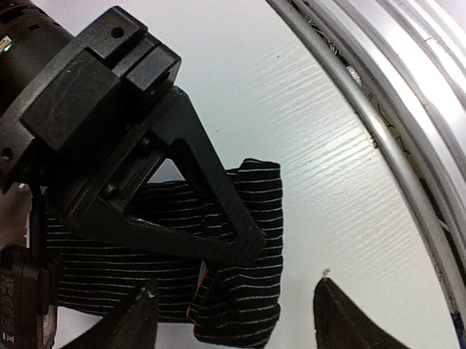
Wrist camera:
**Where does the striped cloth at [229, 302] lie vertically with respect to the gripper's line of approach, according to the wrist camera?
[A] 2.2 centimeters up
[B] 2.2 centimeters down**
B

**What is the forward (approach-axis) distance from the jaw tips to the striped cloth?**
1.1 centimeters

